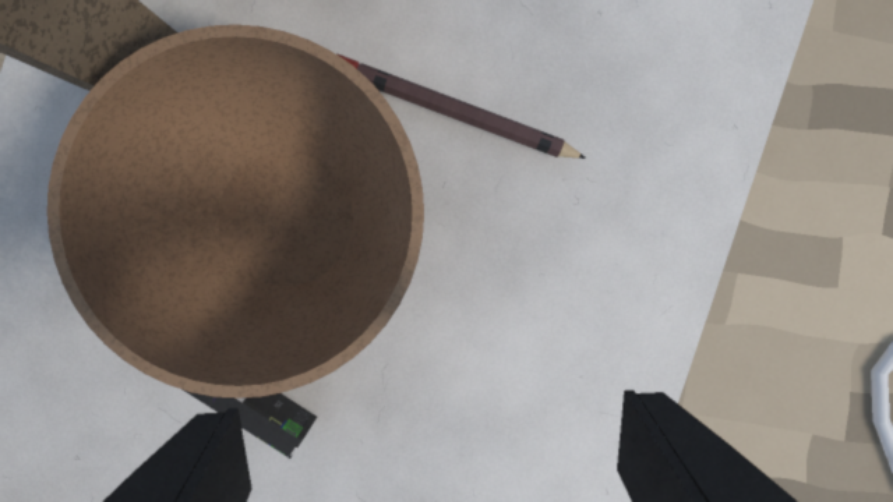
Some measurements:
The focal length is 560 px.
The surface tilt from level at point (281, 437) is 1°.
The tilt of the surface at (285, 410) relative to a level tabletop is 90°.
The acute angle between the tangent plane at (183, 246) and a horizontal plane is 50°.
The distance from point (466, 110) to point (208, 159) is 4 inches.
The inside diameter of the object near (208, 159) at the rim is 4 inches.
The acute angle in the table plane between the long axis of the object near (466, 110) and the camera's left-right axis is 20°.
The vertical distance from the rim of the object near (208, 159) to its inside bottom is 2 inches.
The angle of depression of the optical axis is 88°.
